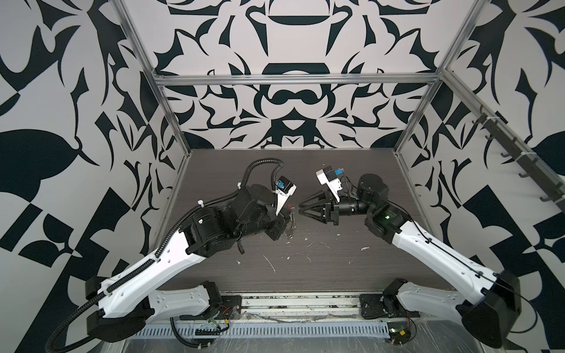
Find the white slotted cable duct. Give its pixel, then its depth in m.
(372, 327), 0.718 m
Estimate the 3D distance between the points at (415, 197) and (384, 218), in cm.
68.1
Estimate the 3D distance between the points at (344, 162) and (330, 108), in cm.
29.7
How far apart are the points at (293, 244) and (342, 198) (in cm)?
38.9
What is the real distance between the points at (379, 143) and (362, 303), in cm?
82.0
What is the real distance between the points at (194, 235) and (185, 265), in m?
0.061
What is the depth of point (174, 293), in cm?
54.8
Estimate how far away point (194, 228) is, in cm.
41.2
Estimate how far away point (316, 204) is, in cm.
58.3
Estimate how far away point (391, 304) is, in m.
0.655
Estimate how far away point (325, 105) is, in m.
1.072
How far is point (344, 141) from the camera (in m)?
1.240
